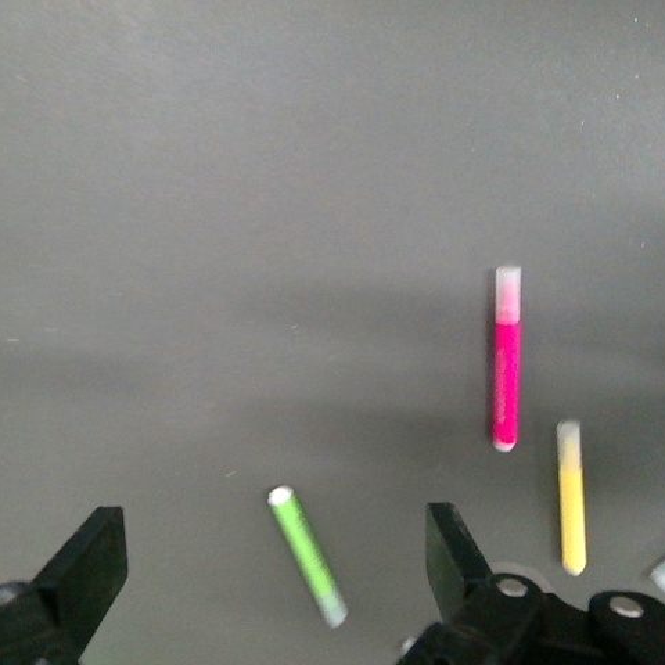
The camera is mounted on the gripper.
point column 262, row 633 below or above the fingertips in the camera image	below
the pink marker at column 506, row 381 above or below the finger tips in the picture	above
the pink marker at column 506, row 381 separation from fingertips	25.4 centimetres
